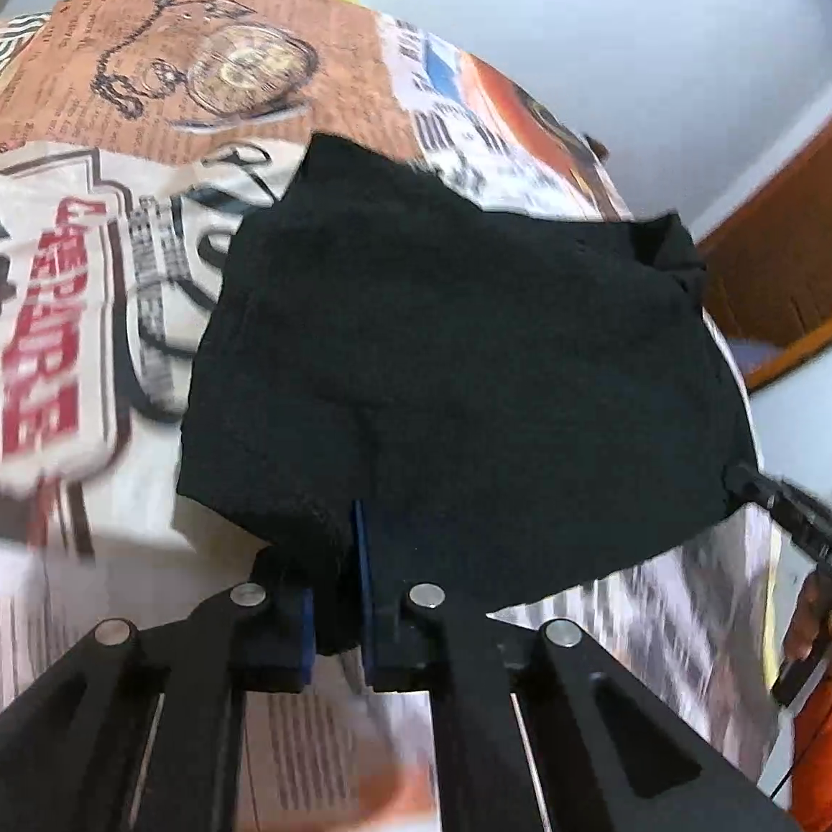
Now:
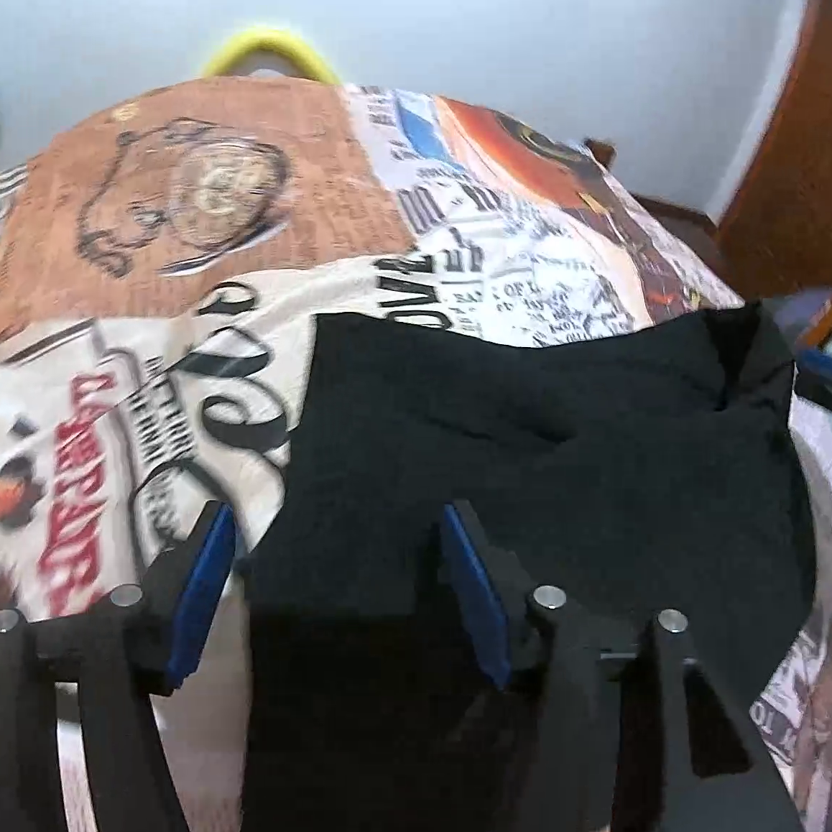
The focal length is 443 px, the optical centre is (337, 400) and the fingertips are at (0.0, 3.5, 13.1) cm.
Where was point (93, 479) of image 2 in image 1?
[74, 286]
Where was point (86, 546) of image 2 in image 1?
[60, 342]
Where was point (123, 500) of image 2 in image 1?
[109, 304]
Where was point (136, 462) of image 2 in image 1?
[125, 274]
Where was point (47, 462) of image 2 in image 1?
[23, 266]
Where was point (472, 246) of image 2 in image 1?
[476, 173]
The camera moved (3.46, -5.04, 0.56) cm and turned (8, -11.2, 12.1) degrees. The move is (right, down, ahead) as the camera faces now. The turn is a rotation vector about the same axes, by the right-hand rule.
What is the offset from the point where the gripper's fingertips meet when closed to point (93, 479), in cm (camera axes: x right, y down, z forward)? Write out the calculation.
Match in image 1: (74, 286)
Lens distortion: too large to triangulate
Depth ≈ 22.5 cm
Right of the camera ≈ -14.1 cm
Down from the camera ≈ 4.6 cm
Offset = (right, down, depth) − fingertips = (-14.1, 4.6, 22.5) − (0.0, 3.5, 13.1) = (-14.1, 1.1, 9.4) cm
Would closing now pinch that exact spot? no
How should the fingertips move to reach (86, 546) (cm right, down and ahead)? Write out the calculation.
Match in image 1: (60, 342)
Lens distortion: too large to triangulate
Depth ≈ 18.1 cm
Right of the camera ≈ -12.2 cm
Down from the camera ≈ 7.1 cm
Offset = (right, down, depth) − fingertips = (-12.2, 7.1, 18.1) − (0.0, 3.5, 13.1) = (-12.2, 3.6, 5.0) cm
Would closing now pinch that exact spot? no
